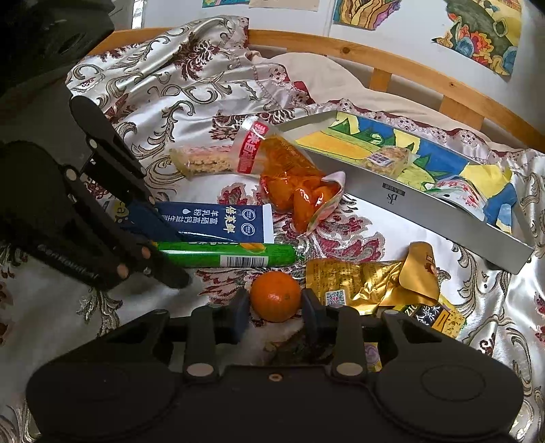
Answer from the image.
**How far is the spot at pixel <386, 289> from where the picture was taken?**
158 millimetres

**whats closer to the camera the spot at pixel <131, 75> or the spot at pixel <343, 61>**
the spot at pixel <131, 75>

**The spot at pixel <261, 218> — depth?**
214 millimetres

